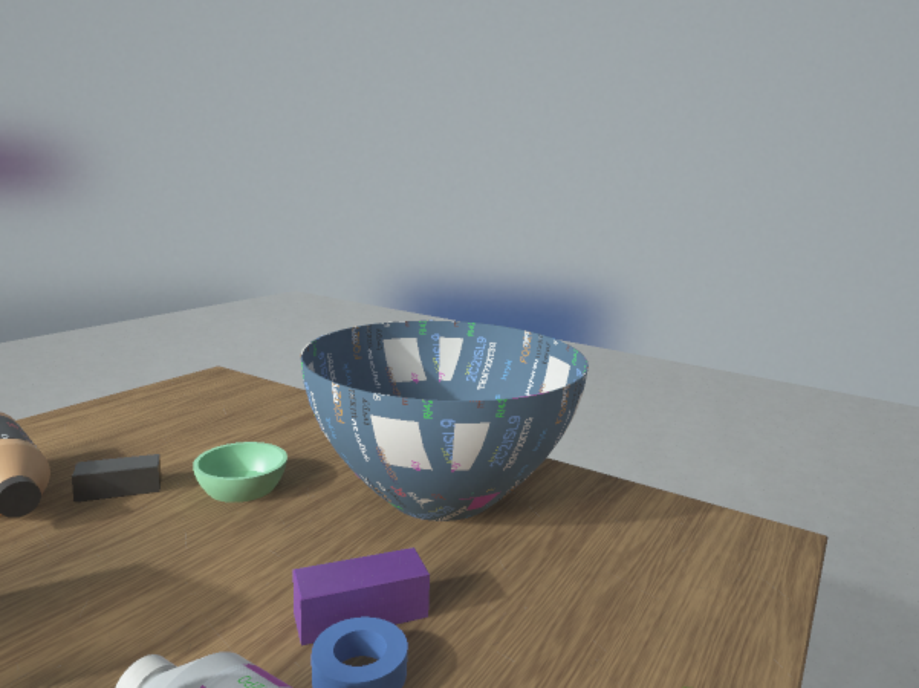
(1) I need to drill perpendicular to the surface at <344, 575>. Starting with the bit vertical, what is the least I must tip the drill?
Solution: 0 degrees
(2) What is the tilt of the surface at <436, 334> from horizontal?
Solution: 83 degrees
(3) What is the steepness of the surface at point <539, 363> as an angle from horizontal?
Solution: 76 degrees
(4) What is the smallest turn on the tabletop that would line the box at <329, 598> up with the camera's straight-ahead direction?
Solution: 68 degrees
